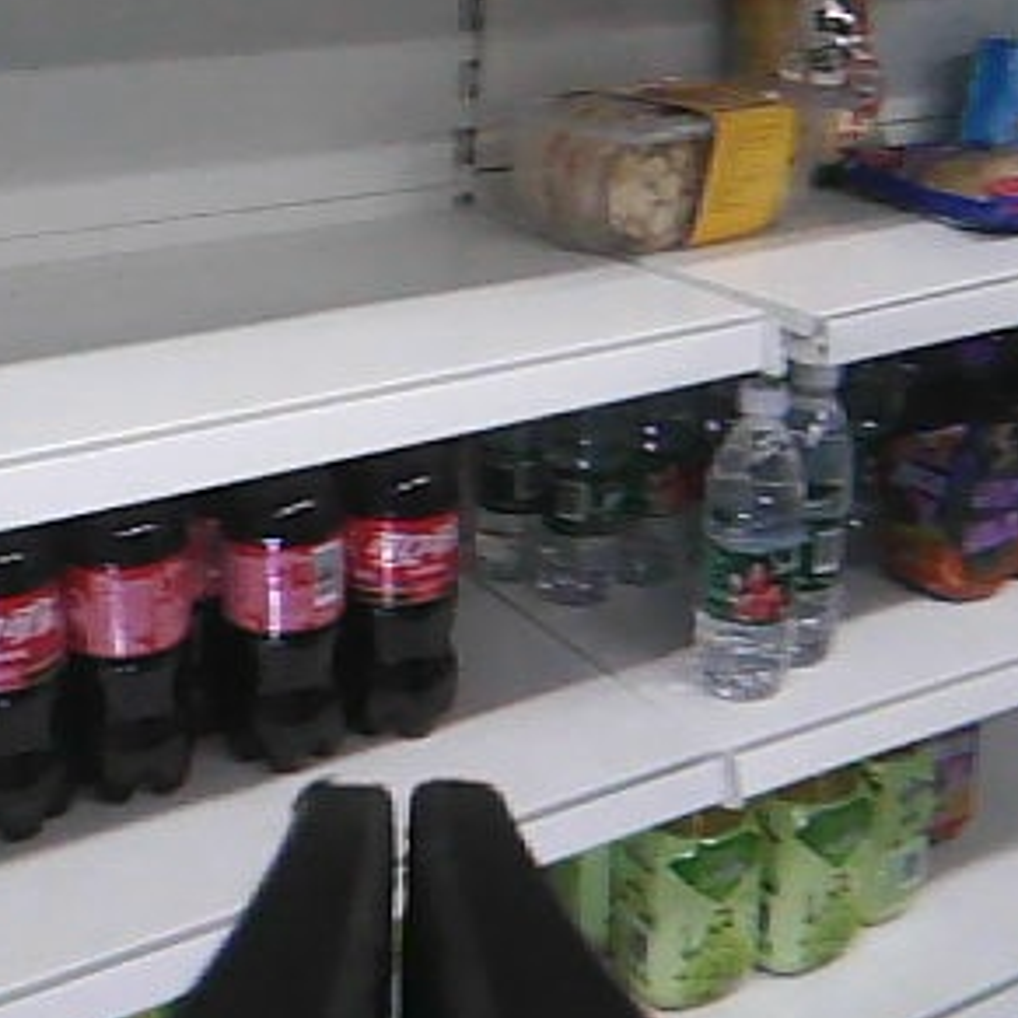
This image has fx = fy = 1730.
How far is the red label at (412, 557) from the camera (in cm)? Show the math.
Physical size ≈ 6.9 cm
Edge pixels: (348, 557), (456, 557)
Size in pixels = 456 - 348 = 108 px
Depth = focal length · physical size / size in pixels = 1730 · 6.9 / 108 = 110.5 cm
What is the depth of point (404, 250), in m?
1.145
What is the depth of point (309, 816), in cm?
10.7
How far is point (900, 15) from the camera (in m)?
1.447
